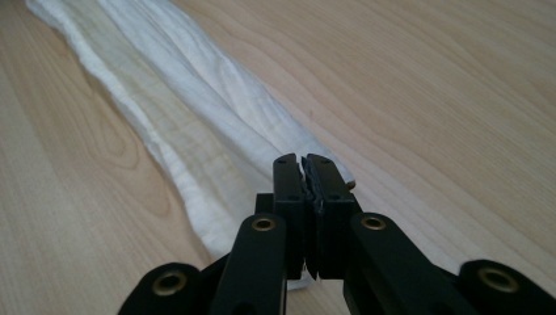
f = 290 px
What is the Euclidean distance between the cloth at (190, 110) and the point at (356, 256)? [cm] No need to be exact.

14 cm

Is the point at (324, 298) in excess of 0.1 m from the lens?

yes

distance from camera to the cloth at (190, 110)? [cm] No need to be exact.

18 cm

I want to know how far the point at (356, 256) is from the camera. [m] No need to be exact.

0.07 m

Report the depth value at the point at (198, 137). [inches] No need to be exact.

7 in

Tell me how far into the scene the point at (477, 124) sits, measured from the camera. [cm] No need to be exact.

18 cm

